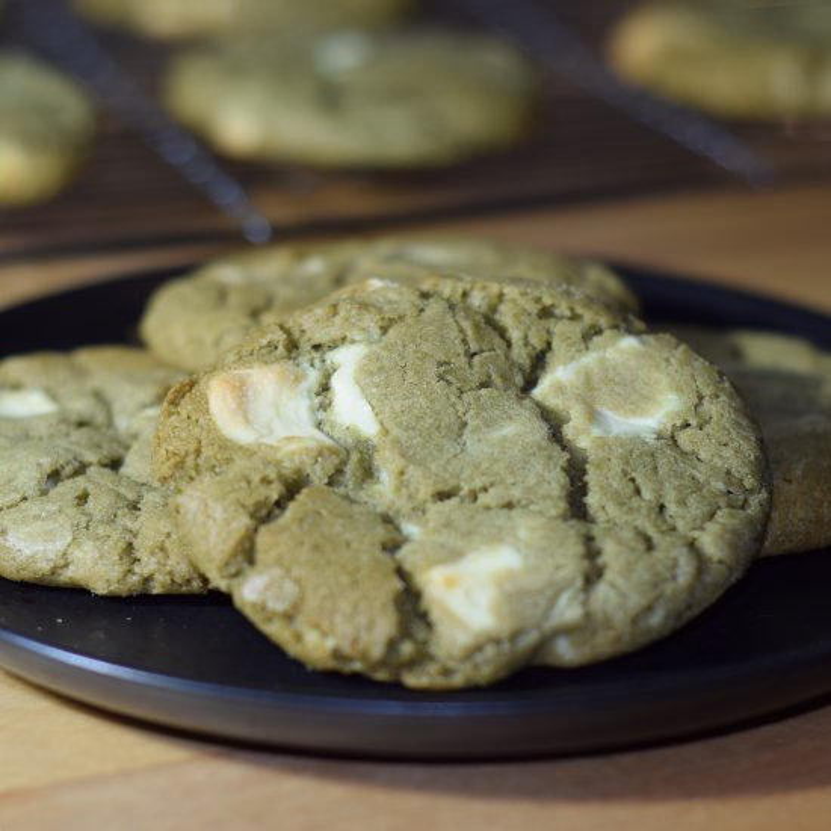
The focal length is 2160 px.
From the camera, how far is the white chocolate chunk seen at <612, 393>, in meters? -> 0.301 m.
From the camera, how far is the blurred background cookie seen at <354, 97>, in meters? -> 0.495 m.
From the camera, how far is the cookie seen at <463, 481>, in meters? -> 0.284 m.
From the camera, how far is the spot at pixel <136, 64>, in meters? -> 0.589 m.
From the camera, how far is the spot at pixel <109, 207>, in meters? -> 0.493 m.
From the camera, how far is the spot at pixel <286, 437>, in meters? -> 0.288 m.
